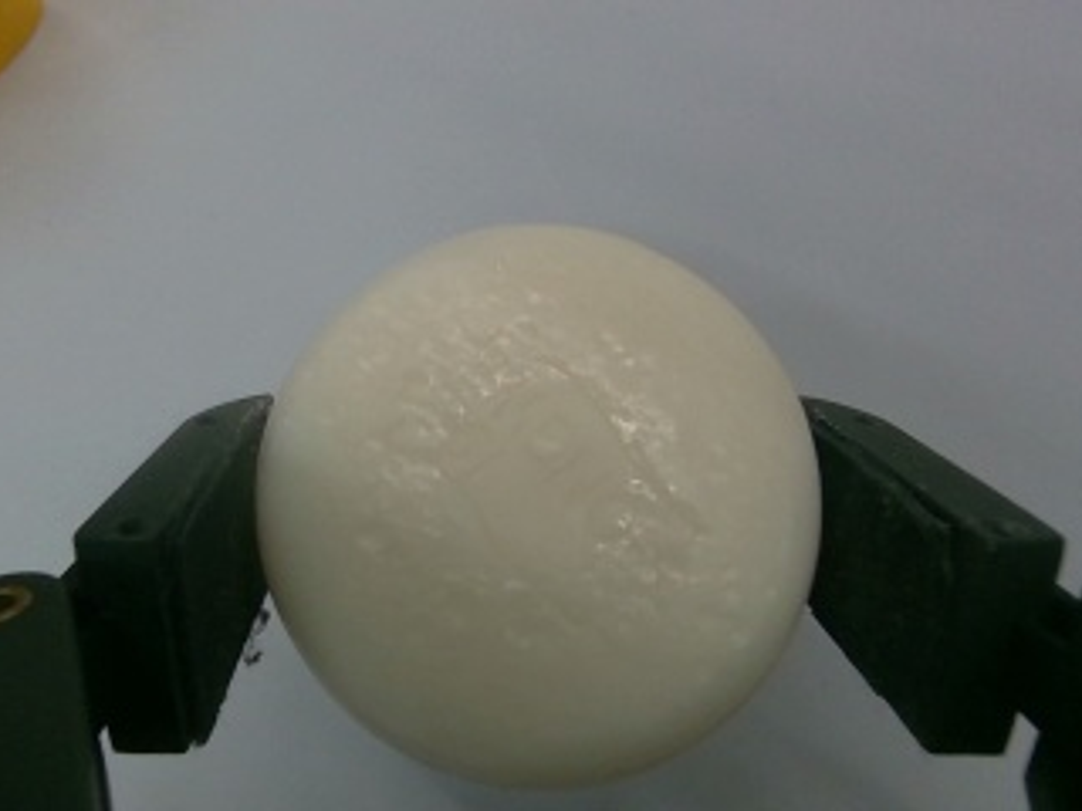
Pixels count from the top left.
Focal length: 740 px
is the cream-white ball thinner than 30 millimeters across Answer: no
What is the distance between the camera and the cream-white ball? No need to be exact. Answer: 77 millimeters
